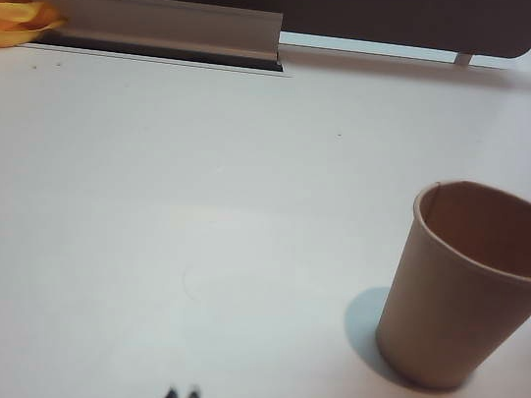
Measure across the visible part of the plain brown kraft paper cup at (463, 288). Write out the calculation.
Real size ~ 11.2 cm
Endpoints: (433, 390), (494, 187)
Apparent size = sqrt((494 - 433)**2 + (390 - 187)**2) = 212 px
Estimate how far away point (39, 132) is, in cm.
41.9
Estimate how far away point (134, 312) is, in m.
0.263
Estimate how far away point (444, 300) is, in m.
0.202
